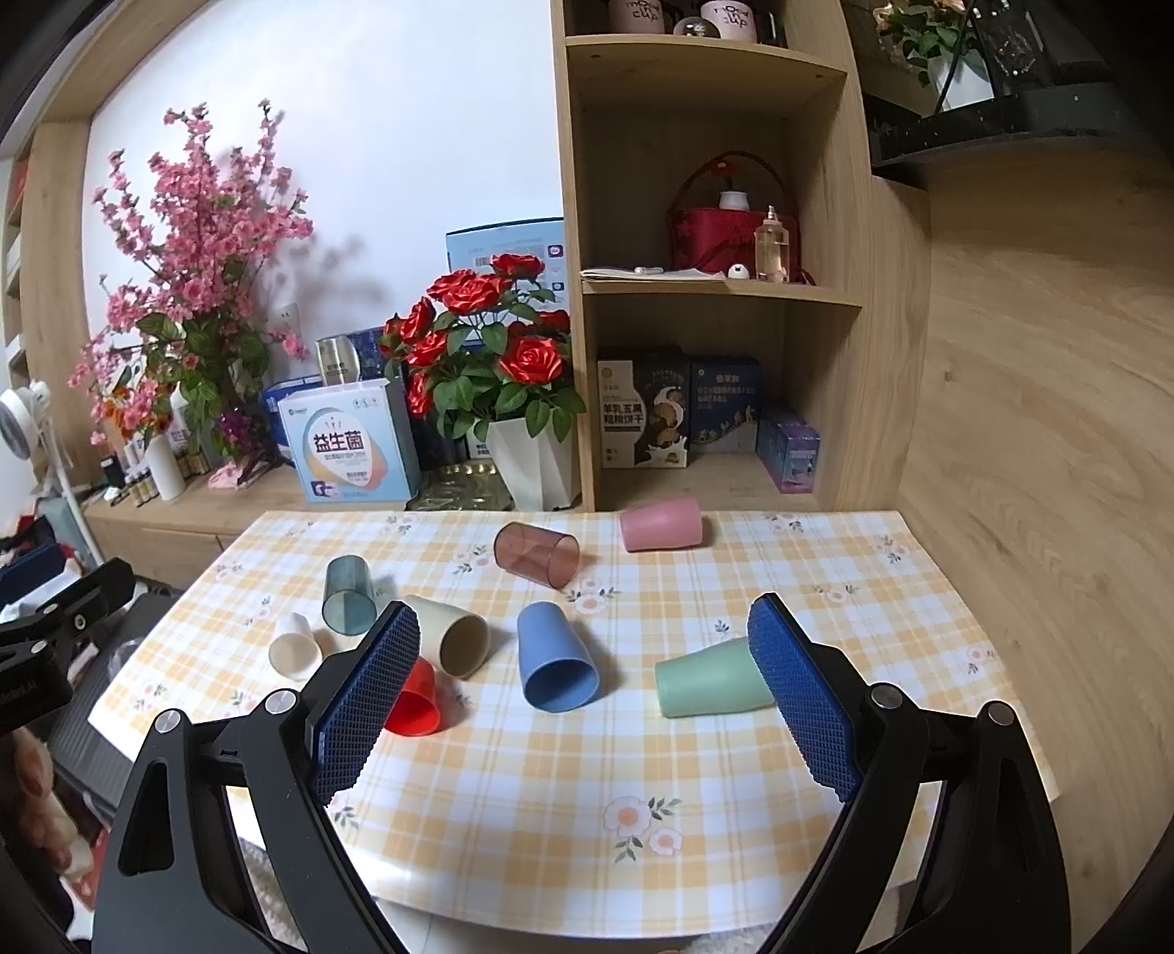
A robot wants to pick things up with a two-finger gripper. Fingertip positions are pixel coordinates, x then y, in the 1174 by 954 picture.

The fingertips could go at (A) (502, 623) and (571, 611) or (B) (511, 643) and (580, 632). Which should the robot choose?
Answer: B

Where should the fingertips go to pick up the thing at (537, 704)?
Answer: [[510, 655], [591, 642]]

